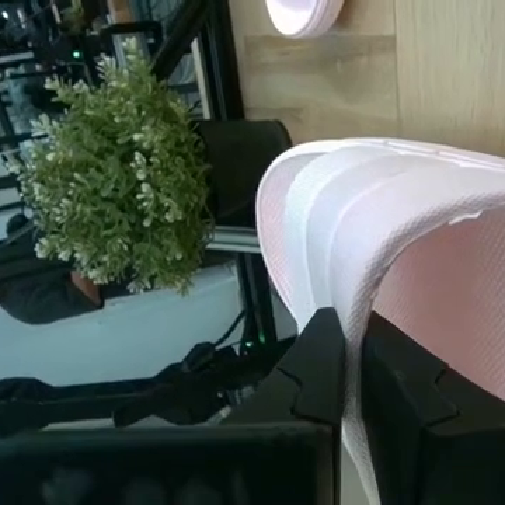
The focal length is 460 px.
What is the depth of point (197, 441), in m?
0.04
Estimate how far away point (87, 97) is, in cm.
34.7
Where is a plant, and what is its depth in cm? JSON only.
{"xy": [112, 170], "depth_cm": 30.5}
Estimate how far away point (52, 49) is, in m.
1.40
